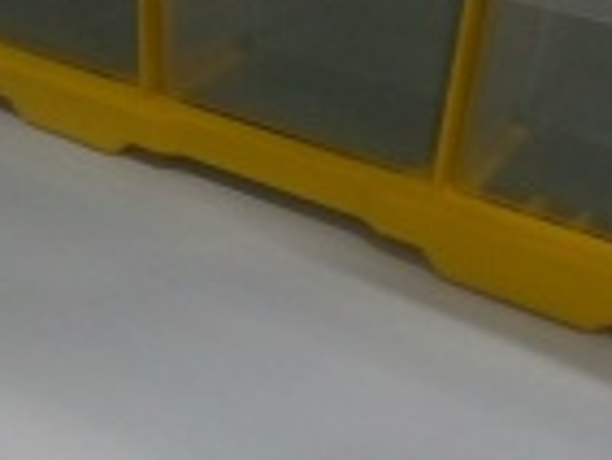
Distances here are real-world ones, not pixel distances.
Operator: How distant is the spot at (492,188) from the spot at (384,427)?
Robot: Just about 3.7 inches.
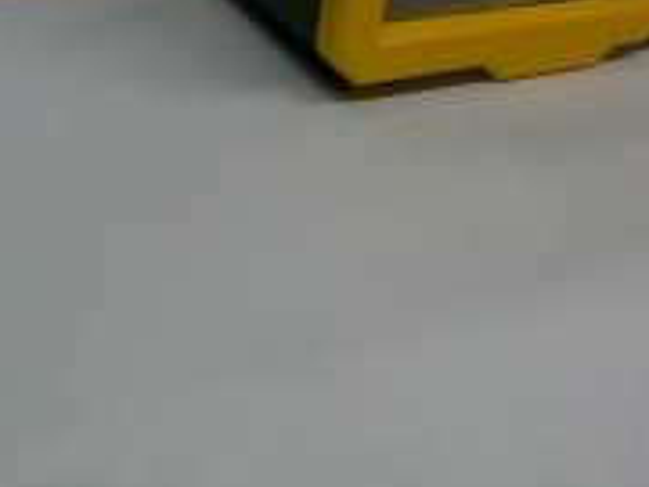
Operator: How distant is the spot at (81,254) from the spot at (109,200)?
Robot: Just about 1.1 inches.
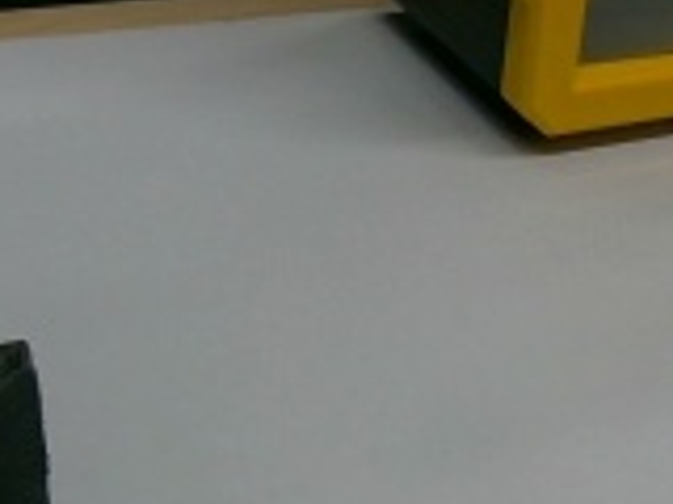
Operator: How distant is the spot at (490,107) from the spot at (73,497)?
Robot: Just about 8.3 inches.
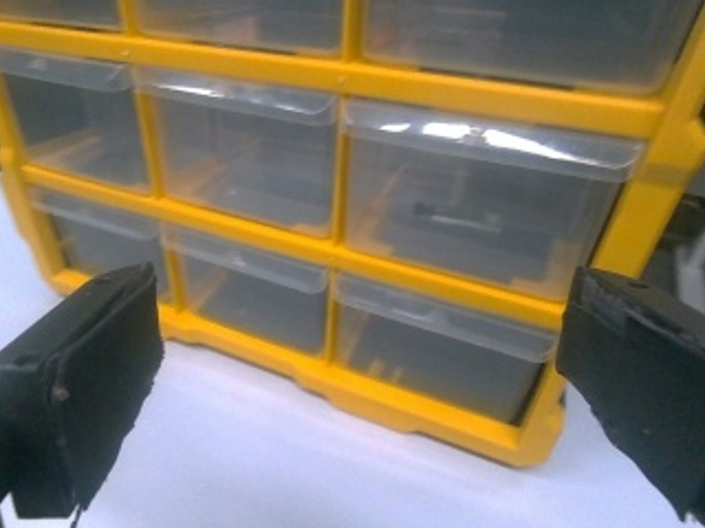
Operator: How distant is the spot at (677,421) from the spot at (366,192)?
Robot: Just about 7.1 inches.
